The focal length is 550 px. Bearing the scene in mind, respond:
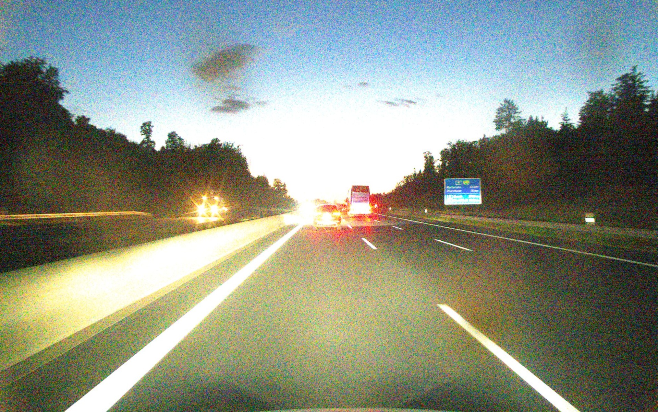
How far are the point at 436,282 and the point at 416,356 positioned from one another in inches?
230

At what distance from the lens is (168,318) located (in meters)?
7.53

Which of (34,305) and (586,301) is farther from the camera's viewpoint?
(586,301)

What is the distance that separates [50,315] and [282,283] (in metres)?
5.36

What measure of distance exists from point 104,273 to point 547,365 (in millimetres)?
5883

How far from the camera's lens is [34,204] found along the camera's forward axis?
49.1 meters

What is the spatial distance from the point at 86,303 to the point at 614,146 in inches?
1682

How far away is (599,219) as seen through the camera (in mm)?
28431

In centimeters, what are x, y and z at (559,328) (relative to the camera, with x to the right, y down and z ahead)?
(295, 156, 724)

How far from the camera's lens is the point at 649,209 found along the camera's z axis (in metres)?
27.7

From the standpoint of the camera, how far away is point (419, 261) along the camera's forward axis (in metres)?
15.9

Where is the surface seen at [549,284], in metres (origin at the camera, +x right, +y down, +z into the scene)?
(4.46, 1.62, 11.49)

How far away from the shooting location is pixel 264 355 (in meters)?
5.93

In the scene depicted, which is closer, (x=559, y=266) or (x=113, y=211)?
(x=559, y=266)

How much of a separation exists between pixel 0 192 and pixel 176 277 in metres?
43.1

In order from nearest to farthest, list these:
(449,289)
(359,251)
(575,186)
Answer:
1. (449,289)
2. (359,251)
3. (575,186)

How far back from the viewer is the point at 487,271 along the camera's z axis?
1365 centimetres

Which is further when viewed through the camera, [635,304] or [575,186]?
[575,186]

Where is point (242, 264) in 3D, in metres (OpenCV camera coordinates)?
(-2.39, 1.53, 14.34)

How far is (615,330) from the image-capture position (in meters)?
7.12

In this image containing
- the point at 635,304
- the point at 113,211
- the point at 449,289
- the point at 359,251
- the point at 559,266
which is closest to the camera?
the point at 635,304

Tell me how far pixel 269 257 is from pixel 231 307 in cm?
799

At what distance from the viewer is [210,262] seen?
46.8ft
